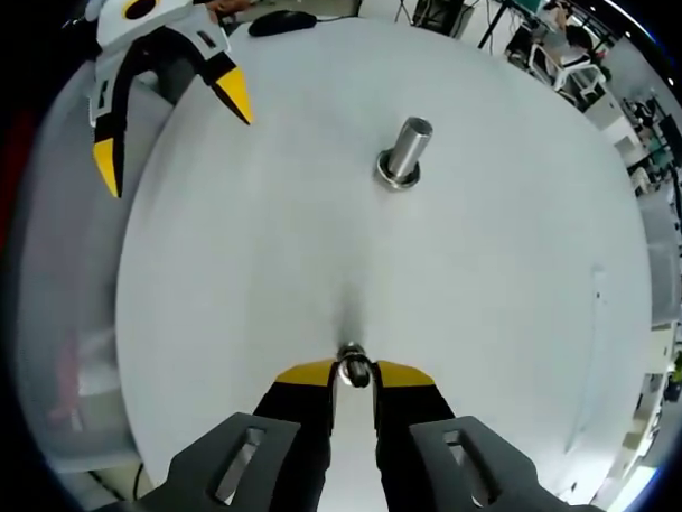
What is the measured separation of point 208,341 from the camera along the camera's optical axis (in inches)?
6.09

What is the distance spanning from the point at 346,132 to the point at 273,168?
0.246ft

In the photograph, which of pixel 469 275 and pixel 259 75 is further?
pixel 259 75

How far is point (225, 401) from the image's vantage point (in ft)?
0.474

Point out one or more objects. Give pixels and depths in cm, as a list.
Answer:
- small washer (355,370): 11.7 cm
- large bolt (402,154): 15.0 cm

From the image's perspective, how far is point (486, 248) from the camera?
0.184 metres

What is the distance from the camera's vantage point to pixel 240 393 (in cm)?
14.7

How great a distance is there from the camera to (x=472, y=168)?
0.202m

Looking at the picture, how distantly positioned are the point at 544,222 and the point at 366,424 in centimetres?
27.7

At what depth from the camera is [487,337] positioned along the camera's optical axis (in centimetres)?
16.7

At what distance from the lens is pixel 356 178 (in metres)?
0.190

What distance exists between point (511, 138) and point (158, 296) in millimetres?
425

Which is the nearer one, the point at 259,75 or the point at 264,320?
the point at 264,320

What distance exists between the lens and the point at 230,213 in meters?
0.178

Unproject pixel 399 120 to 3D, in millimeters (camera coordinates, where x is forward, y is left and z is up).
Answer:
(209, -59, 138)

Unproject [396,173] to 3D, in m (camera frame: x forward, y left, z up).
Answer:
(0.170, -0.042, 0.063)

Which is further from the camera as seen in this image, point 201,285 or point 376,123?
point 376,123
